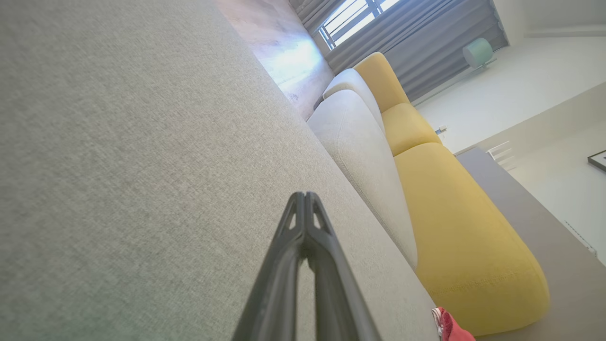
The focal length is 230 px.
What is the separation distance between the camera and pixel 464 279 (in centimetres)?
72.3

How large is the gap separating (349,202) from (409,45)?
11.694ft

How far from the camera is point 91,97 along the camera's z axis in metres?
0.133

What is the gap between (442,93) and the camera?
9.674 ft

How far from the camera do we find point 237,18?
1364 mm

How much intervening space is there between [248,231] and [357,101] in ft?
4.080

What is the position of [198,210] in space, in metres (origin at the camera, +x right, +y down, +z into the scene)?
(-0.071, 0.020, 0.155)

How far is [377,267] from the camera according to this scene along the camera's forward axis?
13.25 inches

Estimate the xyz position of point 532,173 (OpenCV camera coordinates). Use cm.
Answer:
(157.8, -4.7, 152.5)

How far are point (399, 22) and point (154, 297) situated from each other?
3.817 metres

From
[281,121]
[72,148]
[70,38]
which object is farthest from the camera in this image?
[281,121]

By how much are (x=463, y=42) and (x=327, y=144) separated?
349.4 cm

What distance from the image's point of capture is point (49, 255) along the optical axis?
0.308 ft

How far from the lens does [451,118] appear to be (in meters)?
2.255

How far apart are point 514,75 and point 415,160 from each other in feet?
5.728

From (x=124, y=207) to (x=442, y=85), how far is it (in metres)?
3.892

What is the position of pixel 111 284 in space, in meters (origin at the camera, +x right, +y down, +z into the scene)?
(-0.091, 0.050, 0.106)

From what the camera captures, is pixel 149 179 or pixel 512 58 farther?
pixel 512 58

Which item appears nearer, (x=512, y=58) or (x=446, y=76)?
(x=512, y=58)

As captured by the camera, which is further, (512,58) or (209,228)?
(512,58)

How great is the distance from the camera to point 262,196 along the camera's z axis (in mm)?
209

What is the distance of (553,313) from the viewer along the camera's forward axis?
0.721 meters

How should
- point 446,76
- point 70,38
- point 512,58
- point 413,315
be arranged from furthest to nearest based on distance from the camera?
point 446,76 > point 512,58 > point 413,315 > point 70,38
